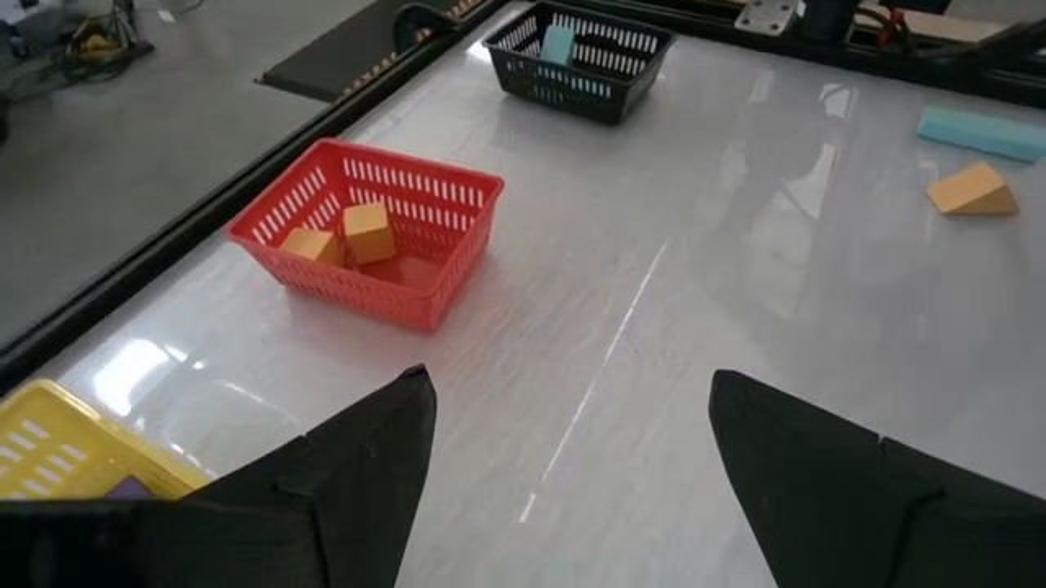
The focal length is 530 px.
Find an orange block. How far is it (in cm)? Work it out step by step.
Pixel: (365, 219)
Endpoints: (361, 204), (375, 259)
Apparent span = √((375 − 361)² + (259 − 204)²) = 57 px
Physical span ≈ 4.1 cm
Depth = focal length × physical span ÷ apparent span = 530 × 4.1 ÷ 57 = 38.1 cm
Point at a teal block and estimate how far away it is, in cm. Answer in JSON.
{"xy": [1004, 138], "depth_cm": 44.0}
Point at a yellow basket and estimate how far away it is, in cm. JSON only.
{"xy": [71, 451], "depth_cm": 27.6}
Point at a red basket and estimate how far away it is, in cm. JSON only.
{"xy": [437, 196], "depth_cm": 37.9}
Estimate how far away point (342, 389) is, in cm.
32.5
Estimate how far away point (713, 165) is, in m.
0.451
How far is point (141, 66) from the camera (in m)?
2.385
